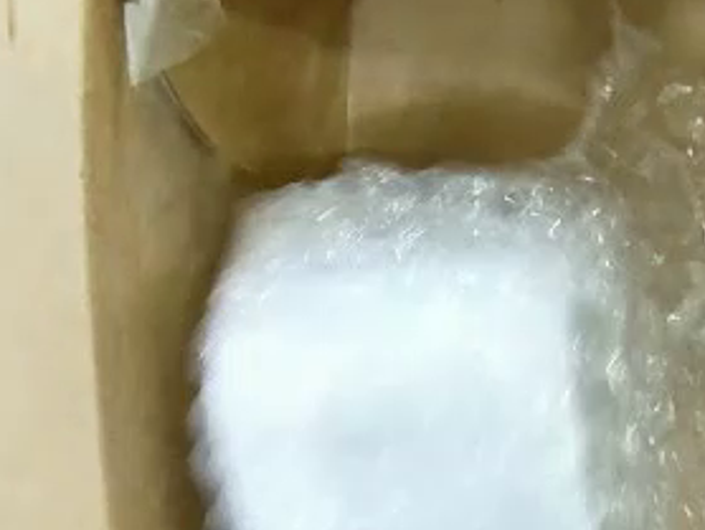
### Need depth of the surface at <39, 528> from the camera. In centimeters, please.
about 13.9 cm

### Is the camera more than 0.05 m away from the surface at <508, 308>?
yes

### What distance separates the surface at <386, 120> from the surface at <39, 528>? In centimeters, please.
about 10.5 cm

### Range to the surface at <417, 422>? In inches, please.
about 4.4 in

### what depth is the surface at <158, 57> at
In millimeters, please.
about 114 mm

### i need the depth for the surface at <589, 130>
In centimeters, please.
about 17.4 cm

